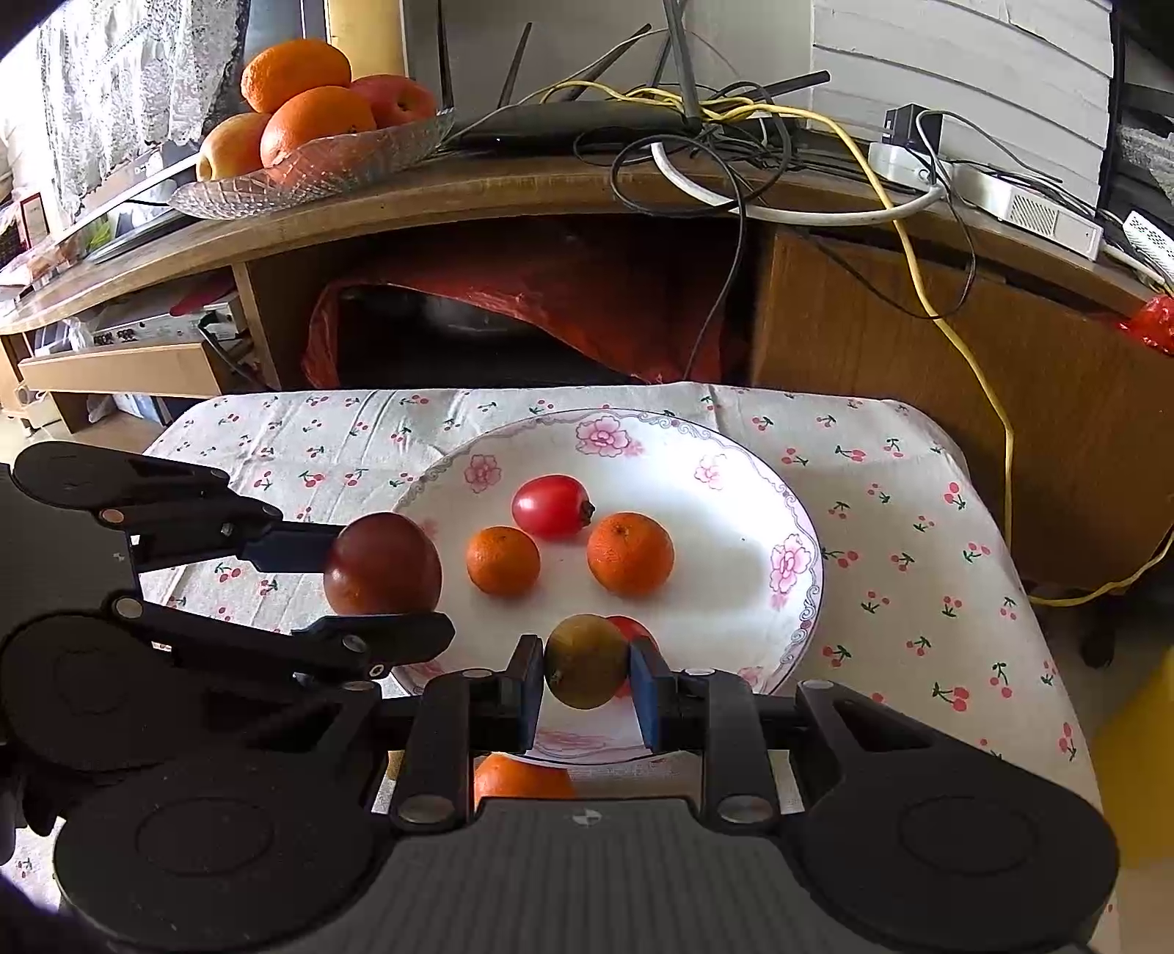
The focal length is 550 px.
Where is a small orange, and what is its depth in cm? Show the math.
Position in the image: (629, 548)
Edge pixels: (586, 554), (673, 554)
Size in pixels = 673 − 586 = 87 px
Actual size ≈ 3.4 cm
Depth = focal length × actual size ÷ size in pixels = 550 × 3.4 ÷ 87 = 21.5 cm
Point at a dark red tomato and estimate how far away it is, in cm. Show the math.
Position in the image: (552, 508)
Edge pixels: (511, 507), (593, 507)
Size in pixels = 593 − 511 = 82 px
Actual size ≈ 3.7 cm
Depth = focal length × actual size ÷ size in pixels = 550 × 3.7 ÷ 82 = 24.8 cm
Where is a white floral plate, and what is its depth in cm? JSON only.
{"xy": [739, 597], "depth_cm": 21.4}
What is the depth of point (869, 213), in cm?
23.0
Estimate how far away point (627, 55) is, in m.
0.438
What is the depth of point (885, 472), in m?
0.270
